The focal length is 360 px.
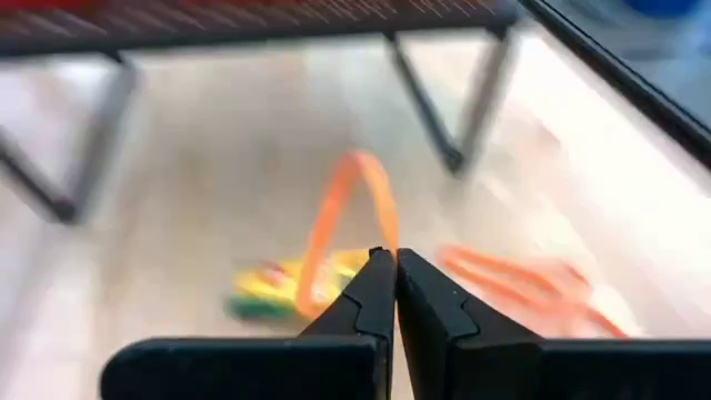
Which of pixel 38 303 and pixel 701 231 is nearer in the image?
pixel 38 303

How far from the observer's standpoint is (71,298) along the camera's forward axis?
22.8 cm

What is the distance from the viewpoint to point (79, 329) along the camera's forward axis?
0.216 metres

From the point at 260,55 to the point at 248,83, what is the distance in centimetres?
6.0

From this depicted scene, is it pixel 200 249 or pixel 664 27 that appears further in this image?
pixel 664 27

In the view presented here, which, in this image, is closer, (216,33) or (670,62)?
(216,33)

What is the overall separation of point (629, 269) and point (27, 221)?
1.454 ft

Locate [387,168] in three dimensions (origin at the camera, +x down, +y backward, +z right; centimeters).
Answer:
(-2.9, -30.9, 2.6)

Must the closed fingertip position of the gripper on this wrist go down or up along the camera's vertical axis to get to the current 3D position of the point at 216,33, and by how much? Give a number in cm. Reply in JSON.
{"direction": "up", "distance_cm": 10.3}

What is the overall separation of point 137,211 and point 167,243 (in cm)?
4.3

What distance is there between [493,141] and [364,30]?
0.634 ft

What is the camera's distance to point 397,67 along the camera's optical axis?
1.344ft

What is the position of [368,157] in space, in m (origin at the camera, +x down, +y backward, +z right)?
(-0.039, -0.315, 0.009)

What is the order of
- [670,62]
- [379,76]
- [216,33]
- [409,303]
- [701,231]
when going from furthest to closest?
[670,62], [379,76], [701,231], [216,33], [409,303]

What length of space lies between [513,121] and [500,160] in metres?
0.063

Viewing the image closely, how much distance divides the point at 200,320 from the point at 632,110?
17.78 inches

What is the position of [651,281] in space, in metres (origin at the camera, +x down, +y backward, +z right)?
(0.056, -0.249, 0.207)

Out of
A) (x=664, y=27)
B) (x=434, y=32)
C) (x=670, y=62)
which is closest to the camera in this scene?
(x=434, y=32)

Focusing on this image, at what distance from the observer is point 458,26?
0.655 feet

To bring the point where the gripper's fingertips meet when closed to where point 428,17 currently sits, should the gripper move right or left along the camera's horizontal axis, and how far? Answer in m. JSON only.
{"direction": "right", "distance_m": 0.028}

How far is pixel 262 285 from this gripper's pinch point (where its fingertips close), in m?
0.146

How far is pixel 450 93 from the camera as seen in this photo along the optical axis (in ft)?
1.247

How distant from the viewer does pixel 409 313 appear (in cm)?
8.5

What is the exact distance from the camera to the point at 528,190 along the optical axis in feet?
0.977

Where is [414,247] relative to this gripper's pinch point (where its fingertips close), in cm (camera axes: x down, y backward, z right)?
(1.5, -15.1, 3.1)

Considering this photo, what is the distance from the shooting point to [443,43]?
17.66 inches

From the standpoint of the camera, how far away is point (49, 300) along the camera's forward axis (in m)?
0.226
